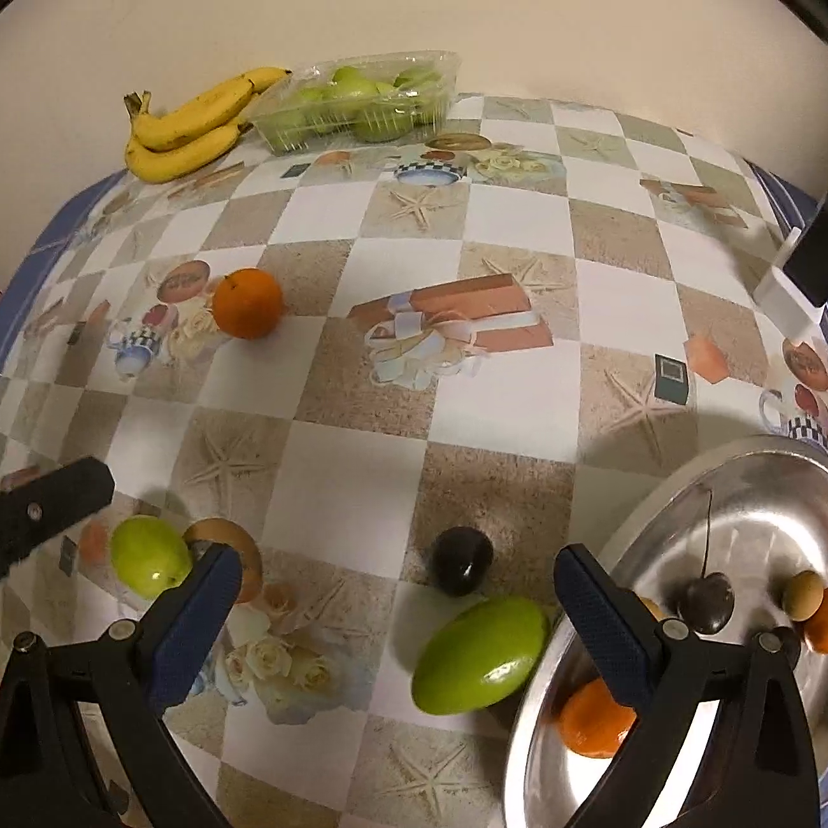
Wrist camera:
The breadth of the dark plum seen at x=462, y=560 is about 2.4 centimeters.
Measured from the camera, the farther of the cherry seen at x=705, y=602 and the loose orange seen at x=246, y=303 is the loose orange.
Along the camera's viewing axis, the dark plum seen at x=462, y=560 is 13.3 centimeters out.
